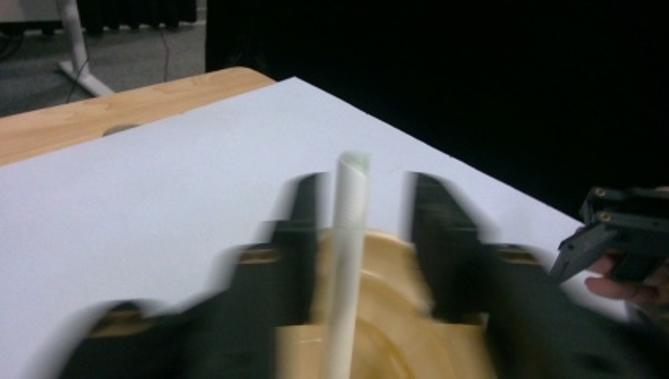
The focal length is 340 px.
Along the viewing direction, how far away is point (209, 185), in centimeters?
29.0 centimeters.
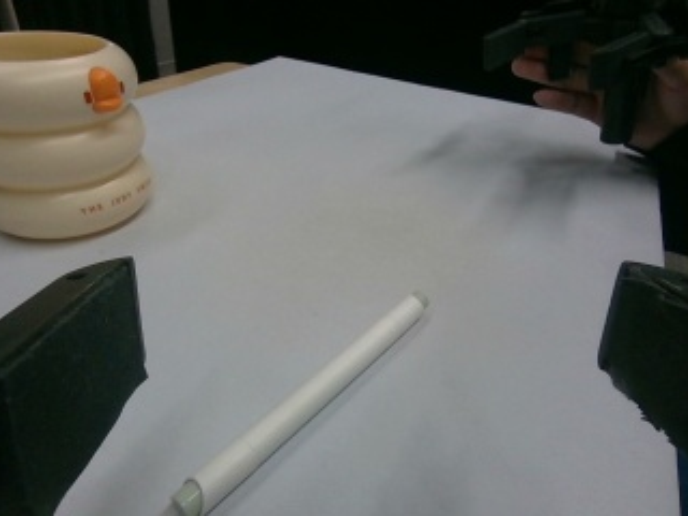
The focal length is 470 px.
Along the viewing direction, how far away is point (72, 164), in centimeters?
24.5 centimeters.
